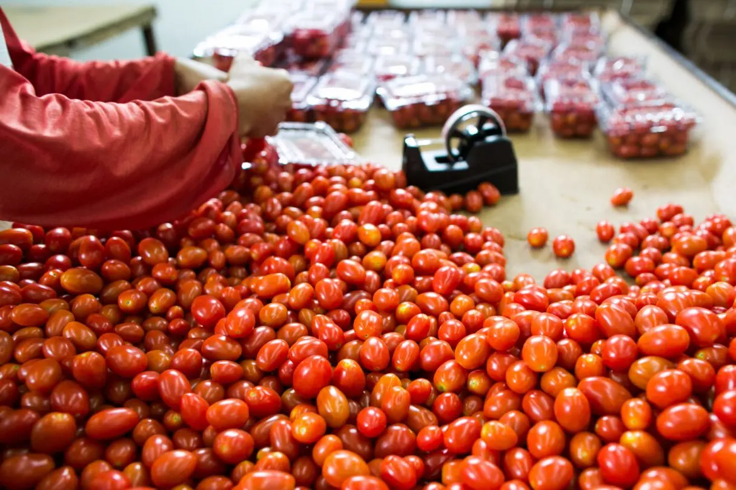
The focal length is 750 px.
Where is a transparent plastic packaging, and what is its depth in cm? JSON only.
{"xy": [423, 99], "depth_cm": 109.7}
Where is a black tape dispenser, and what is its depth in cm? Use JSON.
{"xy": [464, 154], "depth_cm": 92.7}
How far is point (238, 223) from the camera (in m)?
0.82
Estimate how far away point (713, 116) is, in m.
1.04
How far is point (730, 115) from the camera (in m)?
1.02
